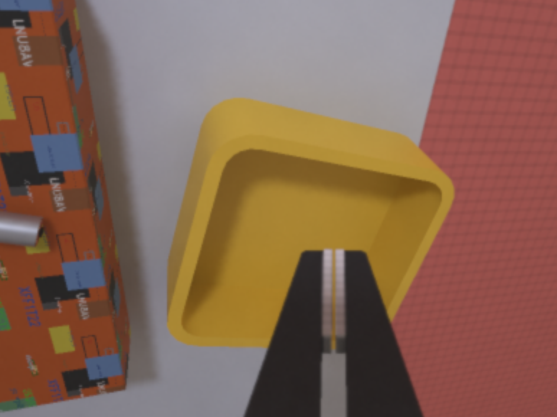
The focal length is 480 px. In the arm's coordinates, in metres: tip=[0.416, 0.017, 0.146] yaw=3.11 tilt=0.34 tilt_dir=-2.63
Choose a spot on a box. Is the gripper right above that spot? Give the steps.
Box: pixel (22, 161)
Going straight down, the gripper lands at: (249, 73)
Error right in the image ~ -0.110 m
Error up in the image ~ -0.013 m
Image right, in the arm's axes = (cos(yaw), sin(yaw)) = (cos(3.11), sin(3.11)) = (-1.000, 0.032)
Image up, in the arm's axes = (-sin(yaw), cos(yaw)) = (-0.032, -1.000)
Move = error right * image right + error up * image up = -0.110 * (-1.000, 0.032) + (-0.013) * (-0.032, -1.000) = (0.110, 0.009) m
Goal = tip + move = (0.416, 0.017) + (0.110, 0.009) = (0.526, 0.026) m
Distance to move = sqrt(0.110**2 + 0.009**2) = 0.110 m
Lined up (within 0.02 m)? 0.110 >= 0.02, so no
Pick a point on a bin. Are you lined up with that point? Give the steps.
Bin: pixel (292, 216)
Going straight down, the gripper lands at: (249, 73)
Error right in the image ~ 0.021 m
Error up in the image ~ -0.101 m
Image right, in the arm's axes = (cos(yaw), sin(yaw)) = (cos(3.11), sin(3.11)) = (-1.000, 0.032)
Image up, in the arm's axes = (-sin(yaw), cos(yaw)) = (-0.032, -1.000)
Move = error right * image right + error up * image up = 0.021 * (-1.000, 0.032) + (-0.101) * (-0.032, -1.000) = (-0.018, 0.102) m
Goal = tip + move = (0.416, 0.017) + (-0.018, 0.102) = (0.398, 0.119) m
Distance to move = sqrt((-0.018)**2 + 0.102**2) = 0.104 m
Lined up (within 0.02 m)? 0.104 >= 0.02, so no
